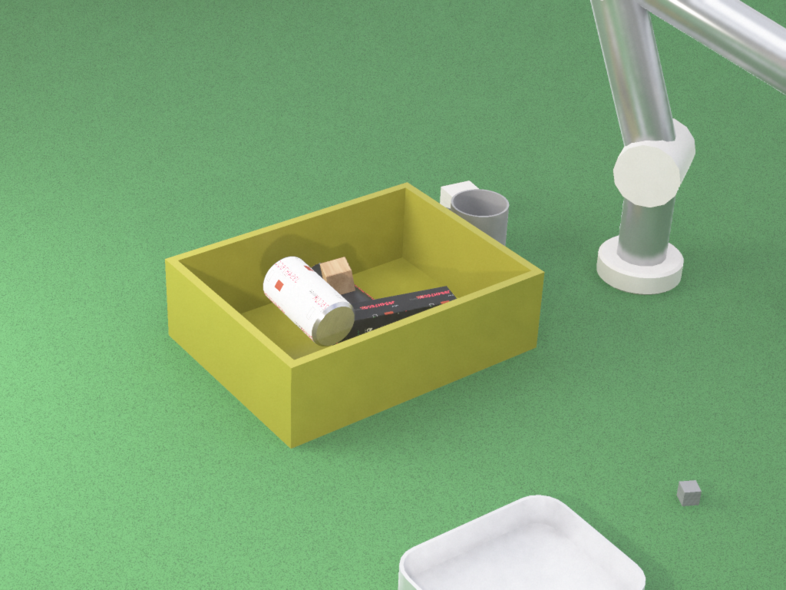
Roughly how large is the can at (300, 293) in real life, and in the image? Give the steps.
Real size ≈ 13.3 cm
Edges: (272, 266), (345, 336)
Apparent size = √((345 - 272)² + (336 - 266)²) = 101 px
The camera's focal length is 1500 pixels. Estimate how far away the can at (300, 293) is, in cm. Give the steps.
Distance from the camera = focal length × real size / apparent size = 1500 × 13.3 / 101 = 197.5 cm
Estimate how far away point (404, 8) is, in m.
3.081
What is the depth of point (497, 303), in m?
1.947
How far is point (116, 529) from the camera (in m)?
1.694
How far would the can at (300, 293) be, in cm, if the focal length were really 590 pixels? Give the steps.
Distance from the camera = focal length × real size / apparent size = 590 × 13.3 / 101 = 77.7 cm
